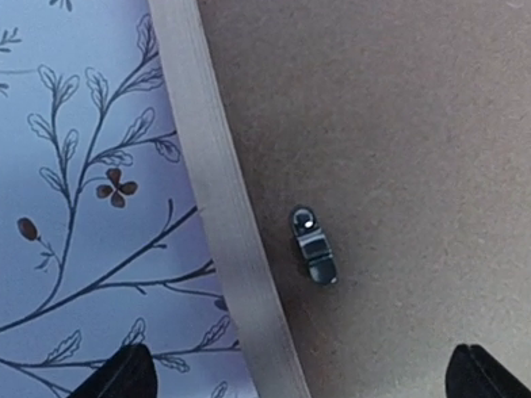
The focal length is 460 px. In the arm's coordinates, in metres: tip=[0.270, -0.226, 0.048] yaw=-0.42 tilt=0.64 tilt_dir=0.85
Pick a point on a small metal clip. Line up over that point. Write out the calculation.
Small metal clip: pixel (314, 249)
Where the gripper would land: (281, 339)
Offset right in the image ≈ 0.011 m
Offset up in the image ≈ 0.026 m
Image right, in the arm's axes = (cos(yaw), sin(yaw)) = (cos(-0.42), sin(-0.42)) = (0.913, -0.408)
Image up, in the arm's axes = (-sin(yaw), cos(yaw)) = (0.408, 0.913)
Move = offset right * image right + offset up * image up = 0.011 * (0.913, -0.408) + 0.026 * (0.408, 0.913) = (0.021, 0.019) m
Goal = tip + move = (0.270, -0.226) + (0.021, 0.019) = (0.291, -0.207) m
Length of the move = sqrt(0.021^2 + 0.019^2) = 0.028 m
Lined up before the move (within 0.02 m)? 0.028 >= 0.02, so no
